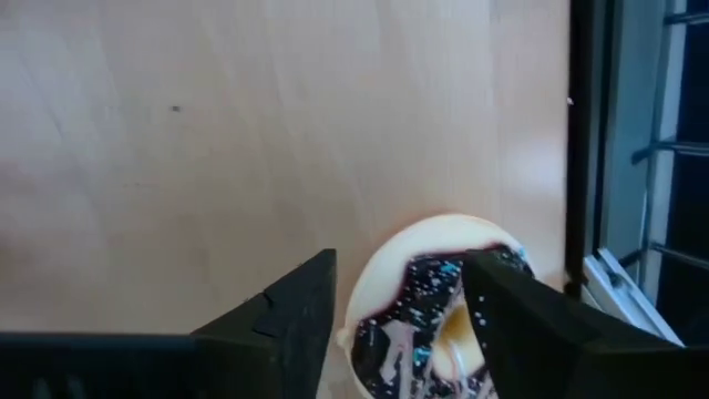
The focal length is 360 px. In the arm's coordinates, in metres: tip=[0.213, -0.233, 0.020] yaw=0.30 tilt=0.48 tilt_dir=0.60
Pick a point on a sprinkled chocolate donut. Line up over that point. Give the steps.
Sprinkled chocolate donut: at (427, 315)
Spot straight below the gripper: (357, 243)
Offset right in the image ≈ 0.010 m
Offset up in the image ≈ -0.017 m
Image right, in the arm's axes = (cos(yaw), sin(yaw)) = (cos(0.30), sin(0.30)) = (0.955, 0.296)
Image up, in the arm's axes = (-sin(yaw), cos(yaw)) = (-0.296, 0.955)
Move = offset right × image right + offset up × image up = 0.010 × (0.955, 0.296) + (-0.017) × (-0.296, 0.955) = (0.015, -0.013) m
Goal = tip + move = (0.213, -0.233) + (0.015, -0.013) = (0.228, -0.246) m
Length of the move = √(0.015² + (-0.013)²) = 0.01985 m
Lined up before moving (within 0.02 m)? 0.01985 < 0.02, so yes
